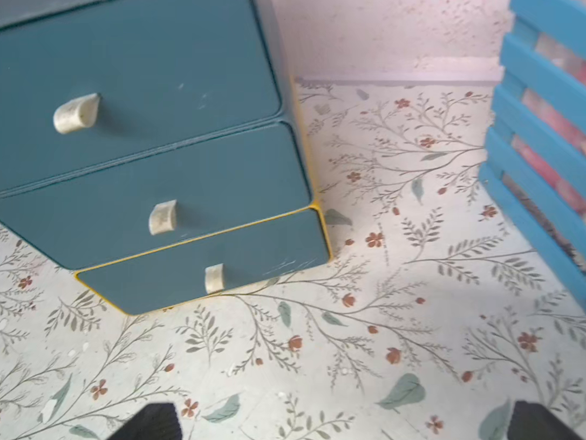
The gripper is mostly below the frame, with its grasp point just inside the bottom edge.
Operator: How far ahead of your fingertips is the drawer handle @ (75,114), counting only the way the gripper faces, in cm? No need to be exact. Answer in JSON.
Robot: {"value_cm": 11}
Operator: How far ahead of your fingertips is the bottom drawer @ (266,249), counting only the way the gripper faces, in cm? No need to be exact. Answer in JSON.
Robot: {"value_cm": 19}
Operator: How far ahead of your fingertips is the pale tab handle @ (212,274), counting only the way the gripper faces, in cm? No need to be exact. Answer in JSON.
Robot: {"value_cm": 17}
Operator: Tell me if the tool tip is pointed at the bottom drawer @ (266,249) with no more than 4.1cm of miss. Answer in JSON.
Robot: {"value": false}
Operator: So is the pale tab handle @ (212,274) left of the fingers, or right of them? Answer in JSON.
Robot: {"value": "left"}
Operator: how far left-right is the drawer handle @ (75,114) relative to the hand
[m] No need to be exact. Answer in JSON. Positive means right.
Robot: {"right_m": -0.12}
